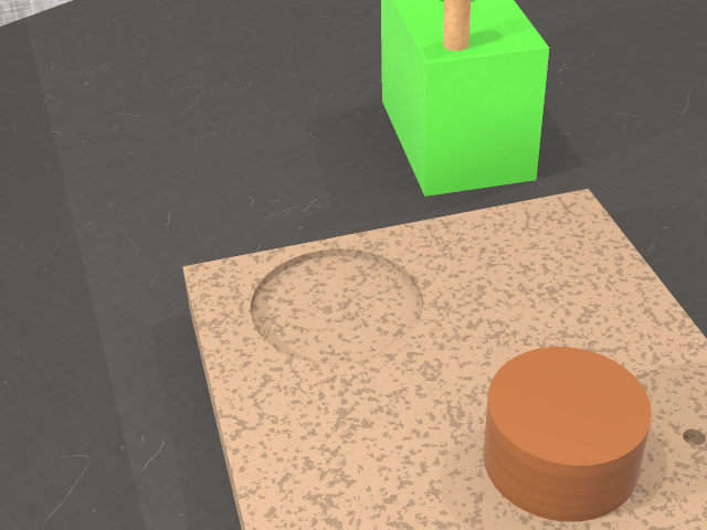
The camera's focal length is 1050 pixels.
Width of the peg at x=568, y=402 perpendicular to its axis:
4 centimeters
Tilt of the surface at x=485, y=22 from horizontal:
0°
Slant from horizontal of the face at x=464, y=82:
90°
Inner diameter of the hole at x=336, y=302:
5 centimeters
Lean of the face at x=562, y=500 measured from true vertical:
0°
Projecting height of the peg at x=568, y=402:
2 centimeters
